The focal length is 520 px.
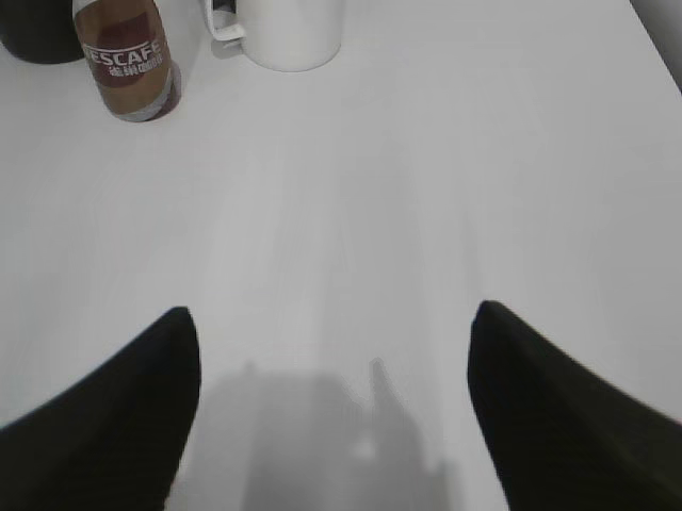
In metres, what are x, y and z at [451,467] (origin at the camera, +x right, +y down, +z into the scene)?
(0.051, 0.109, 0.248)

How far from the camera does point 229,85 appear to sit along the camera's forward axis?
404mm

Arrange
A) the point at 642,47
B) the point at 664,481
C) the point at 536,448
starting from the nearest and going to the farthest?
the point at 664,481
the point at 536,448
the point at 642,47

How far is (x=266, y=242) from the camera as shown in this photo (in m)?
0.318

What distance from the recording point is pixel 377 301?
297mm

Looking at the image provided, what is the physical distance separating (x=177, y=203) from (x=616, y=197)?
28.8cm

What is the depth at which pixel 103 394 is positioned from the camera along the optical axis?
0.080 metres

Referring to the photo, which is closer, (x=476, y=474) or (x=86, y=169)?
(x=476, y=474)

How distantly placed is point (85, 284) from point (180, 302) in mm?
55

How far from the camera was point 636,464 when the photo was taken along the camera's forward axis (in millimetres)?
64

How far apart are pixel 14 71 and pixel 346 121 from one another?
258 mm

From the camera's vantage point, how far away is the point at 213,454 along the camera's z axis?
0.808ft

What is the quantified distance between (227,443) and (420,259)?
5.82 inches

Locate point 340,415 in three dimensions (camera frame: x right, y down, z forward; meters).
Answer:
(-0.001, 0.089, 0.259)

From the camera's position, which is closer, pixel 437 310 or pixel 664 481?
pixel 664 481

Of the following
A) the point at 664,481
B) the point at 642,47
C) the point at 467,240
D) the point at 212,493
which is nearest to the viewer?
the point at 664,481

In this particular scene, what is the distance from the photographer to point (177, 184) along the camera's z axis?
342mm

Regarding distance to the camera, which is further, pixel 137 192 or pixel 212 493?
pixel 137 192

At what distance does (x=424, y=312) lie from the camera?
0.294 meters

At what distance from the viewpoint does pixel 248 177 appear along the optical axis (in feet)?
1.143

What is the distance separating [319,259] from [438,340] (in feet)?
0.274

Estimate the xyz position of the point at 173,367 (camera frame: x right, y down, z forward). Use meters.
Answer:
(-0.032, 0.025, 0.099)

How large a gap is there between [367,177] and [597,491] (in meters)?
0.293
